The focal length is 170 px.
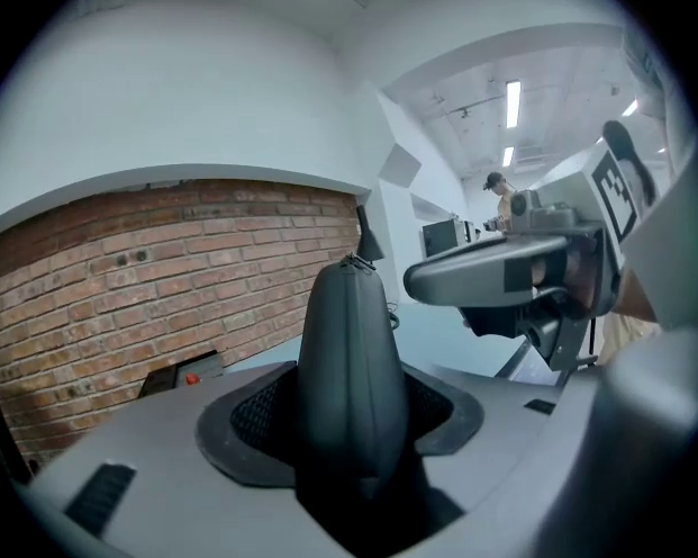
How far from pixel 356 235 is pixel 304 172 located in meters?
0.542

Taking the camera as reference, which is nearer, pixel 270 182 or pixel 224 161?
pixel 224 161

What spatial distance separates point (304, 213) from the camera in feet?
2.601

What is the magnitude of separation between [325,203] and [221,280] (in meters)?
0.658

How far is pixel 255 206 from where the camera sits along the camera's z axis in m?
0.617

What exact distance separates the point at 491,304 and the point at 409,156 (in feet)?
3.625

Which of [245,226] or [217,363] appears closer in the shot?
[217,363]

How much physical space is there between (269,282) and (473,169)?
3.531 m

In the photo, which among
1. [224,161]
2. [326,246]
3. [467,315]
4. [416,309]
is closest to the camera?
[467,315]

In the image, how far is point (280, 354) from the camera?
58.2 centimetres

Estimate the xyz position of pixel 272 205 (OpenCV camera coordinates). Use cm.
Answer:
(-33.5, -32.4, 67.0)

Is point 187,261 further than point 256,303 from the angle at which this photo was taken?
No

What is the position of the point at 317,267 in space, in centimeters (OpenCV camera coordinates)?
(-15.9, -6.0, 84.3)

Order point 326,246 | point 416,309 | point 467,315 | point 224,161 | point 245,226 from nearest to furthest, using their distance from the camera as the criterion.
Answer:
point 467,315 → point 224,161 → point 245,226 → point 416,309 → point 326,246

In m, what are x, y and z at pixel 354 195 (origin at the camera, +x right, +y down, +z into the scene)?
(0.037, -0.530, 1.005)

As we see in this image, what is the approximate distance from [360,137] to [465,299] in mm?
1151

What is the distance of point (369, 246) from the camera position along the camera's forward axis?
694 millimetres

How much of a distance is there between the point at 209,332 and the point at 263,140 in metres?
0.737

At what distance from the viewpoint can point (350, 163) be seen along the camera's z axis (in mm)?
816

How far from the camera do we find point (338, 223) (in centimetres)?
97.0

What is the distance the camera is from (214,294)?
0.501 meters

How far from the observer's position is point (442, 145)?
1.779 metres

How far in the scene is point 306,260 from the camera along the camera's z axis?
79.5 centimetres
